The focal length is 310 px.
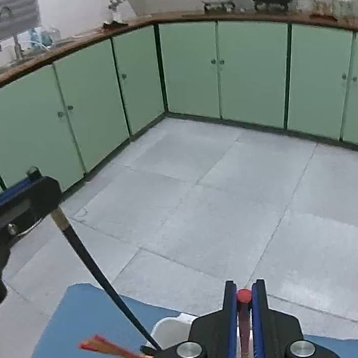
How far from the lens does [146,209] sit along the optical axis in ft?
5.005

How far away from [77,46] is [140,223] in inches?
39.74

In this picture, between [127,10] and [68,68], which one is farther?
[127,10]

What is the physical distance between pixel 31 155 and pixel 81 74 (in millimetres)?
509

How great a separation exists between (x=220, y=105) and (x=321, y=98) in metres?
0.700

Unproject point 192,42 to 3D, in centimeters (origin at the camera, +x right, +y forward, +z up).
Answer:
(5.2, 192.2, 90.4)

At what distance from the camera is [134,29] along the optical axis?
6.058 ft

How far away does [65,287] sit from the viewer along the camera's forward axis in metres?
1.191

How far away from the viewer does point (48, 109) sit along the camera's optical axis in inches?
58.13

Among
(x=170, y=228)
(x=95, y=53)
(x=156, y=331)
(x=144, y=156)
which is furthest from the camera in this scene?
(x=144, y=156)

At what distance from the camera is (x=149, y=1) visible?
2.470m

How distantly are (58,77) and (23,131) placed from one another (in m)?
0.327

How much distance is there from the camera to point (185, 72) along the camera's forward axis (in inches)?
81.86

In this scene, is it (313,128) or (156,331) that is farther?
(313,128)

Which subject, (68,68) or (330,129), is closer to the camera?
(68,68)

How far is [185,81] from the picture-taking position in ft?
6.961

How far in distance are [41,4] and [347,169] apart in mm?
2250

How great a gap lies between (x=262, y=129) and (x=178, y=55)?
0.785 m

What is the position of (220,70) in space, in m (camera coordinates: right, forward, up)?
(0.244, 1.921, 0.712)

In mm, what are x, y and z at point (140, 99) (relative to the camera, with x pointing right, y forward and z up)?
(-280, 2081, 546)

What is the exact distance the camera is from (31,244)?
4.737ft

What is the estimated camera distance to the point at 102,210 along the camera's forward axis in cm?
157.2

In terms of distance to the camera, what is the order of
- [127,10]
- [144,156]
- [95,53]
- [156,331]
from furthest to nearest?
[127,10] → [144,156] → [95,53] → [156,331]
